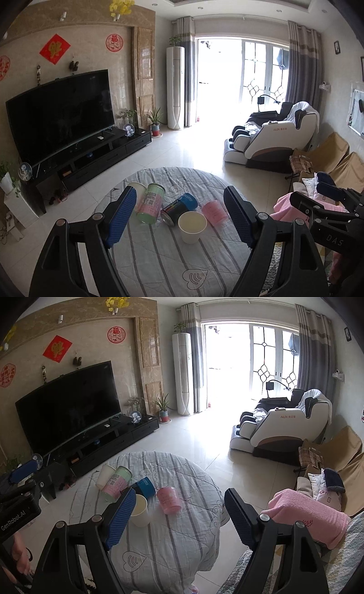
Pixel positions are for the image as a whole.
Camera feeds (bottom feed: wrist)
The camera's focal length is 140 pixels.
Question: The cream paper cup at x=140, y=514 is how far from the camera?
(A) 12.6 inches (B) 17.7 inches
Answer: (A)

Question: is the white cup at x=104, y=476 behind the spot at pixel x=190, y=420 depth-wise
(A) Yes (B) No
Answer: (B)

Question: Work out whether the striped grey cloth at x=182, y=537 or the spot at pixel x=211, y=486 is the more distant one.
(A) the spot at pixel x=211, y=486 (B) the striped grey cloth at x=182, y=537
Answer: (A)

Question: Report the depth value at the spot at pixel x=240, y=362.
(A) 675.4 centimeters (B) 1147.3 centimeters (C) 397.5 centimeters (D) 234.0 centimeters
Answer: (D)

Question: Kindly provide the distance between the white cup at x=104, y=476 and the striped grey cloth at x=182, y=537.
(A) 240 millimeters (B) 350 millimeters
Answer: (B)

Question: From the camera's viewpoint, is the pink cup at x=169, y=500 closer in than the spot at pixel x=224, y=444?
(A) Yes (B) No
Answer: (A)

